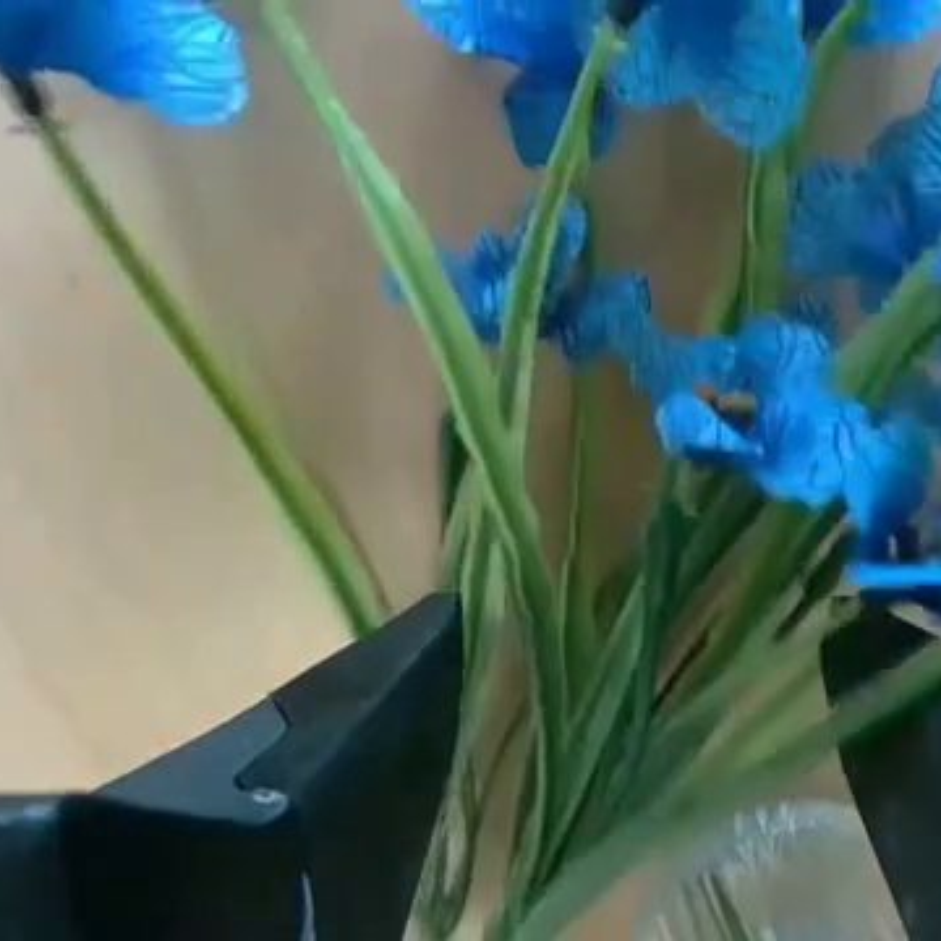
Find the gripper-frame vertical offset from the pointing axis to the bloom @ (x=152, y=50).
6.7 cm up
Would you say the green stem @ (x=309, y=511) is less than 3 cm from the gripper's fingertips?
no
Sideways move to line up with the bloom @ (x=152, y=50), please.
5.3 cm left
